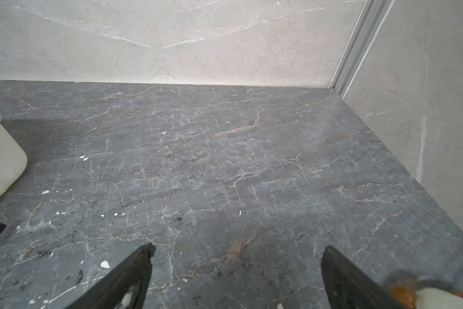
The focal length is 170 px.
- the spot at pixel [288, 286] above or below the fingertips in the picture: below
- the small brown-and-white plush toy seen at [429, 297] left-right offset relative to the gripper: 15.2 cm to the right
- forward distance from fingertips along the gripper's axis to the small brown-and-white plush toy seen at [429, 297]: 1.6 cm
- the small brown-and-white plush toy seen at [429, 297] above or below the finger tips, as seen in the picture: below
